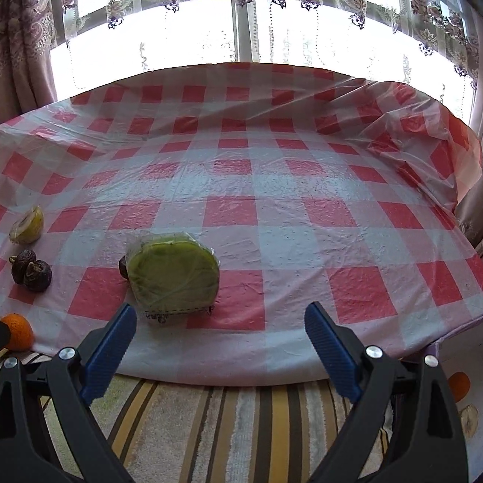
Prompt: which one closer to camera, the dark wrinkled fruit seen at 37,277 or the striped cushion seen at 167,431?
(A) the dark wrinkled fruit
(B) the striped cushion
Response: (B)

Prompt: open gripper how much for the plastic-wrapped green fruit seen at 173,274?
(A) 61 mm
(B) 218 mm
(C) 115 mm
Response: (A)

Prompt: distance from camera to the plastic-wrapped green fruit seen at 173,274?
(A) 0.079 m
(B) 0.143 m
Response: (B)

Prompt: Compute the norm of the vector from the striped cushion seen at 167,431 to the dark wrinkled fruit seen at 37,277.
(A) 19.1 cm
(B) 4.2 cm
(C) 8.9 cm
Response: (A)

